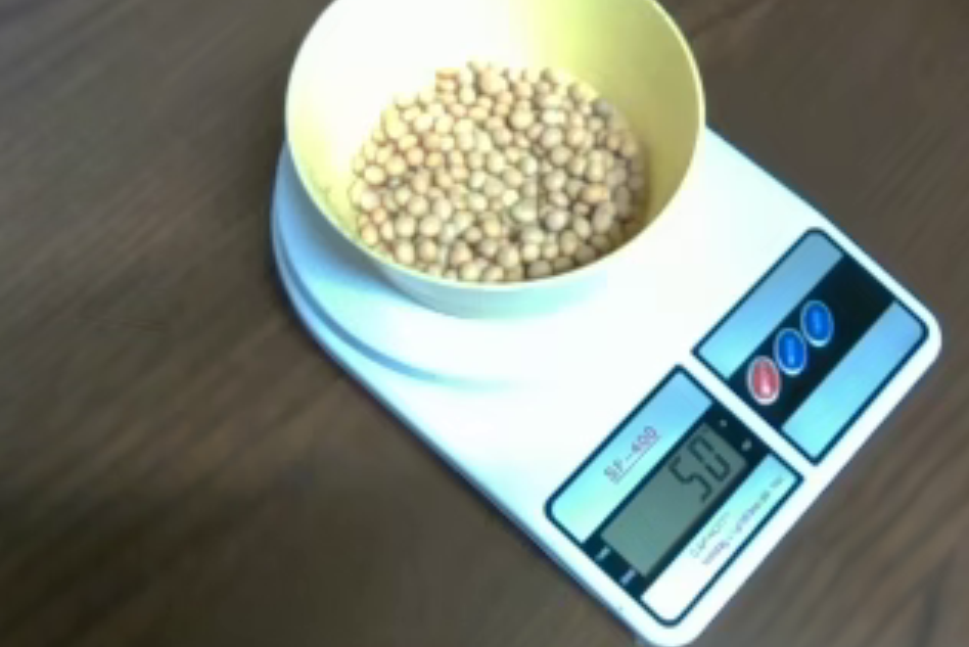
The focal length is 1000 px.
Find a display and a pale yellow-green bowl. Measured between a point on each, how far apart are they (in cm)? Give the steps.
Display: pixel (697, 473), depth ≈ 31.7 cm
Pale yellow-green bowl: pixel (513, 1), depth ≈ 31.5 cm
Gap across the image ≈ 16.1 cm
Depth gap = 31.7 − 31.5 = 0.2 cm
Straight-line distance = √(gap across the image² + depth gap²) = √(16.1² + 0.2²) = 16.1 cm
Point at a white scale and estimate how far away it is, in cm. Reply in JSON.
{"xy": [651, 415], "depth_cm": 32.0}
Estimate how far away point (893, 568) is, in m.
0.328
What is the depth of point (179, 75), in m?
0.381
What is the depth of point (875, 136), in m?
0.385
